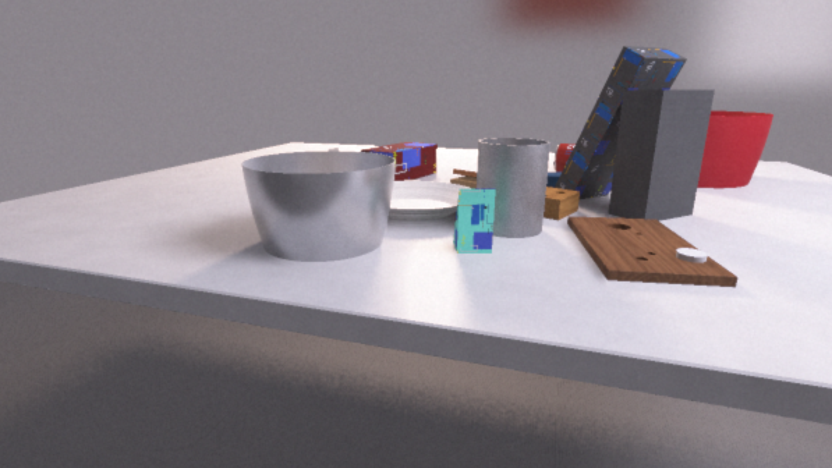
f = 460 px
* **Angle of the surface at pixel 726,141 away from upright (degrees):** 5
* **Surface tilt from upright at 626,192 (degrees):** 0
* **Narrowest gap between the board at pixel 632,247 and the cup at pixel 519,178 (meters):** 0.040
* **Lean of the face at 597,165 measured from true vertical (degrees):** 25
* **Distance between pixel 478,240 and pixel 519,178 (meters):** 0.100
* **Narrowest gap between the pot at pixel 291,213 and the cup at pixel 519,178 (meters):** 0.114
